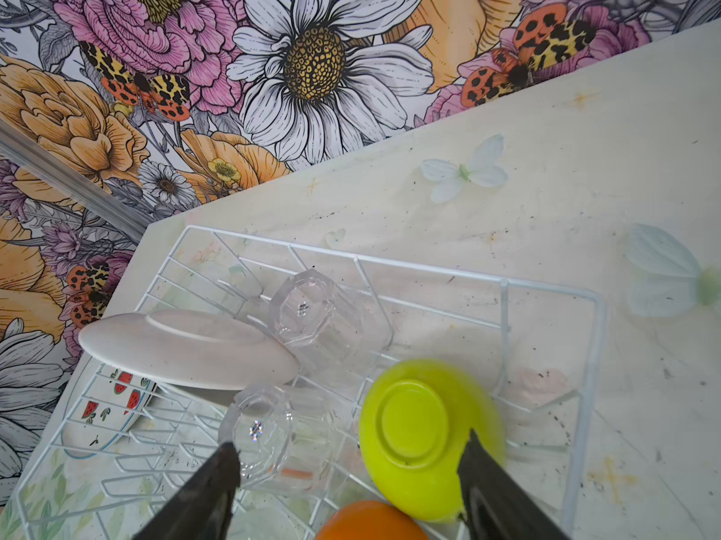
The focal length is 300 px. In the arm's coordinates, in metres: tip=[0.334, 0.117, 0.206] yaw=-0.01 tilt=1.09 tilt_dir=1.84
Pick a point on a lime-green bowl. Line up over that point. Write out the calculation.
Lime-green bowl: pixel (426, 403)
Where the gripper would land: (436, 473)
Offset right in the image ≈ 0.001 m
Offset up in the image ≈ 0.037 m
Image right, in the arm's axes = (cos(yaw), sin(yaw)) = (cos(-0.01), sin(-0.01)) = (1.000, -0.010)
Image up, in the arm's axes = (-sin(yaw), cos(yaw)) = (0.010, 1.000)
Move = offset right × image right + offset up × image up = 0.001 × (1.000, -0.010) + 0.037 × (0.010, 1.000) = (0.001, 0.037) m
Target = tip + move = (0.334, 0.117) + (0.001, 0.037) = (0.335, 0.154) m
Length of the move = √(0.001² + 0.037²) = 0.037 m
Lined up already (within 0.02 m)? 0.037 ≥ 0.02, so no
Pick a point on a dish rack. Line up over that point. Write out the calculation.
Dish rack: pixel (520, 330)
Where the gripper would land: (436, 473)
Offset right in the image ≈ 0.074 m
Offset up in the image ≈ 0.104 m
Image right, in the arm's axes = (cos(yaw), sin(yaw)) = (cos(-0.01), sin(-0.01)) = (1.000, -0.010)
Image up, in the arm's axes = (-sin(yaw), cos(yaw)) = (0.010, 1.000)
Move = offset right × image right + offset up × image up = 0.074 × (1.000, -0.010) + 0.104 × (0.010, 1.000) = (0.075, 0.103) m
Target = tip + move = (0.334, 0.117) + (0.075, 0.103) = (0.409, 0.220) m
Length of the move = √(0.075² + 0.103²) = 0.127 m
Lined up already (within 0.02 m)? 0.127 ≥ 0.02, so no
